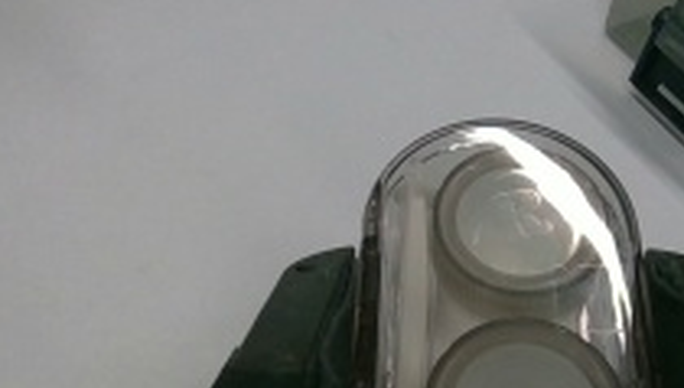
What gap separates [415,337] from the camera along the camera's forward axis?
79 millimetres

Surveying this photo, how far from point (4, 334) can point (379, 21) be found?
127 millimetres

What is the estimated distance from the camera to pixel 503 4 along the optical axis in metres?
0.22

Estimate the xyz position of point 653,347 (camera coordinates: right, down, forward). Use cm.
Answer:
(3.7, 1.8, 8.0)

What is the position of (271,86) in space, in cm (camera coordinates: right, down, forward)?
(-1.8, -2.8, 19.7)

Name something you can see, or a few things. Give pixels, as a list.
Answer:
- small clear case (503, 327)

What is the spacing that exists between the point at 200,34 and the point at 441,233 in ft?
0.47

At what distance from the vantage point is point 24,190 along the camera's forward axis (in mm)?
177

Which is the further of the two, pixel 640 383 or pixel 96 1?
pixel 96 1

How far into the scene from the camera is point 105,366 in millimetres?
147

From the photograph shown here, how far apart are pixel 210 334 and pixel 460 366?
8.6 cm

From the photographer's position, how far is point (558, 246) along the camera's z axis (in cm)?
8.3

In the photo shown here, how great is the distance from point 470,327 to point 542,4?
0.534 ft

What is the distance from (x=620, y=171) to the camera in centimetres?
17.5

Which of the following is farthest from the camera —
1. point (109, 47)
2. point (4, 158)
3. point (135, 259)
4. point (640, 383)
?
point (109, 47)

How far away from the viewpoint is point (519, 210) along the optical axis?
0.09 m

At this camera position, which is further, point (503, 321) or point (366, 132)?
point (366, 132)

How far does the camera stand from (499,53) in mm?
203
